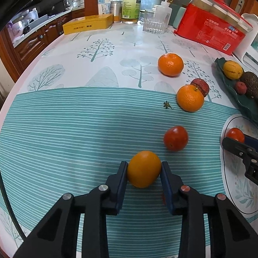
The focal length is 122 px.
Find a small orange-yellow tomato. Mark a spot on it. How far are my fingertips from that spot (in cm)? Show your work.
Where the fingertips would meet: pixel (141, 166), depth: about 13.1 cm
Small orange-yellow tomato: pixel (144, 168), depth: about 10.0 cm
Ahead = object depth - fingertip depth = 10.0 - 13.1 = -3.1 cm
Right of the fingertips: about 0.2 cm
Down from the fingertips: about -0.6 cm
Straight-line distance = sqrt(ahead^2 + right^2 + down^2) = sqrt((-3.1)^2 + 0.2^2 + (-0.6)^2) = 3.2 cm
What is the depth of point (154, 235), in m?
0.10
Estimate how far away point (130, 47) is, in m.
0.23
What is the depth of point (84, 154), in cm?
12.8
